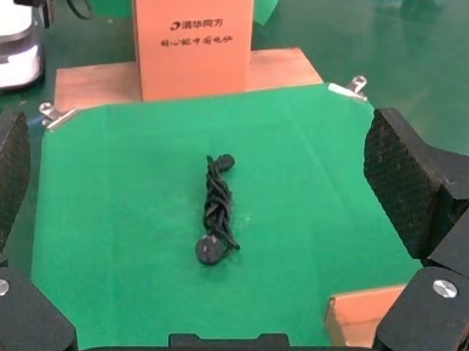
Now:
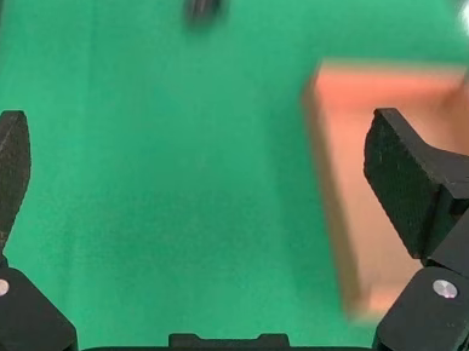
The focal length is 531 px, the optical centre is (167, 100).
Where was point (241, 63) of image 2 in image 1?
[259, 288]
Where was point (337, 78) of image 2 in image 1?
[352, 291]
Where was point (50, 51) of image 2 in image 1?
[77, 306]
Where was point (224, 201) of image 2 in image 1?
out of view
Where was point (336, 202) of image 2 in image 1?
out of view
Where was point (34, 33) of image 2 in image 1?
[61, 289]
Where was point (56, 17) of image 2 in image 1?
[79, 270]
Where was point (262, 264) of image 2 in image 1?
out of view
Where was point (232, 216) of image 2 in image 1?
out of view
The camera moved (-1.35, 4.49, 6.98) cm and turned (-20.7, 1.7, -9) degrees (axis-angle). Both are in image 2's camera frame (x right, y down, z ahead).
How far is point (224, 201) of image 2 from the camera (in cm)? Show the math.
Match in image 1: out of view, so can't triangulate
Estimated depth: about 52.1 cm
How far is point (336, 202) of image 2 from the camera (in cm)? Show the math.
Match in image 1: out of view, so can't triangulate
Estimated depth: about 52.1 cm
